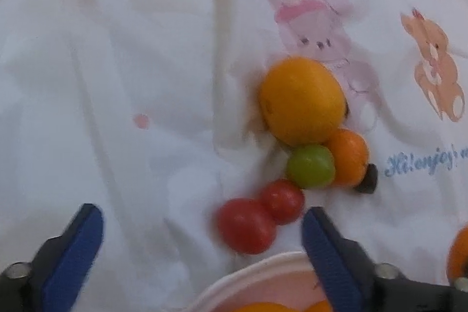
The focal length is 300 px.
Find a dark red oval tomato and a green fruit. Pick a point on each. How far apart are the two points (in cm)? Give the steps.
Dark red oval tomato: at (247, 227), depth: about 16.3 cm
Green fruit: at (310, 165), depth: about 17.7 cm
Offset across the image: about 5.3 cm
Depth offset = 17.7 - 16.3 = 1.4 cm
Distance = sqrt(offset across the image^2 + depth offset^2) = sqrt(5.3^2 + 1.4^2) = 5.5 cm
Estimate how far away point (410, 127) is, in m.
0.231
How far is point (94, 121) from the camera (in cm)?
17.0
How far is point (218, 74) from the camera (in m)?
0.203
